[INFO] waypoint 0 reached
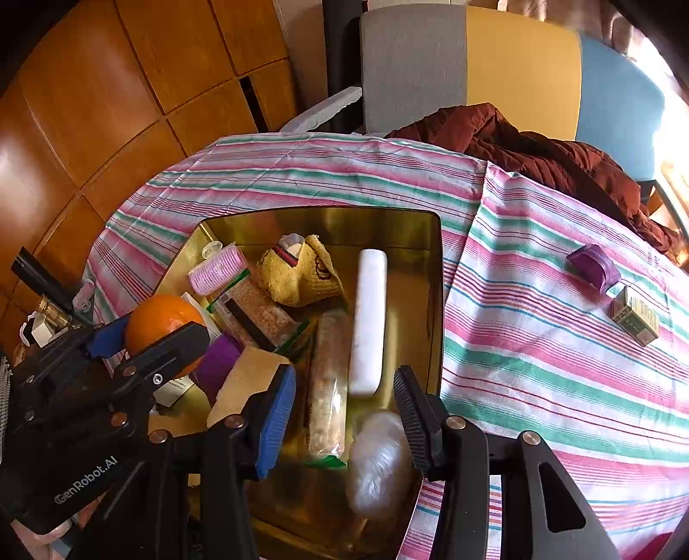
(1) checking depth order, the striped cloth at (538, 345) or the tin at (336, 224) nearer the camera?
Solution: striped cloth
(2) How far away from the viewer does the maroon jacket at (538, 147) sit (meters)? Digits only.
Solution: 0.334
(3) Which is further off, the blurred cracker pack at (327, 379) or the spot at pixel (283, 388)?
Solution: blurred cracker pack at (327, 379)
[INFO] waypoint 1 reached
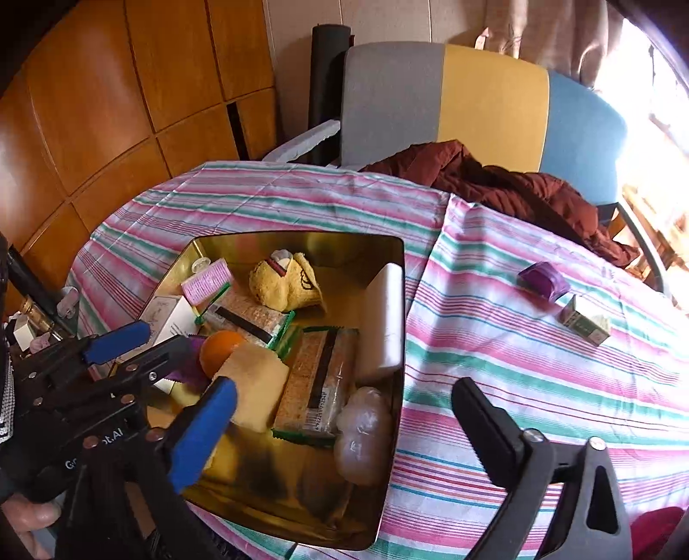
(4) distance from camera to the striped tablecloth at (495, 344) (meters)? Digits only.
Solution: 0.235
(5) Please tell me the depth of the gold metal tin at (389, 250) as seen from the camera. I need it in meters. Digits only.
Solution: 0.277
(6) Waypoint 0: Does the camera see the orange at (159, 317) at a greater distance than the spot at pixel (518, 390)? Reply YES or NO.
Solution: NO
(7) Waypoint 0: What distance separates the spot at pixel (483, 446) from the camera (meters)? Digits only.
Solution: 0.063
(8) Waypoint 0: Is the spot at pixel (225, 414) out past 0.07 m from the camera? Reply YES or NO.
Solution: YES
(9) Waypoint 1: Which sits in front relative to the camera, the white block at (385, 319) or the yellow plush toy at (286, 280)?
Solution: white block
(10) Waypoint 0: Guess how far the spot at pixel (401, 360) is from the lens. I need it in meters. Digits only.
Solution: 0.203
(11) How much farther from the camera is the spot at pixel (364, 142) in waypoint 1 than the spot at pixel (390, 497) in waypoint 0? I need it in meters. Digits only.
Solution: 0.779
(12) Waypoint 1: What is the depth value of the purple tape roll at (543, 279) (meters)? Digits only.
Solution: 0.258
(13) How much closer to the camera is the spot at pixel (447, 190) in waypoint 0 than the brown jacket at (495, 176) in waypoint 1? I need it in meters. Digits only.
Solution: 0.160
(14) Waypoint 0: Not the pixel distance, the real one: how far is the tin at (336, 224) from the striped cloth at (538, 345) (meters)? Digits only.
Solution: 0.221
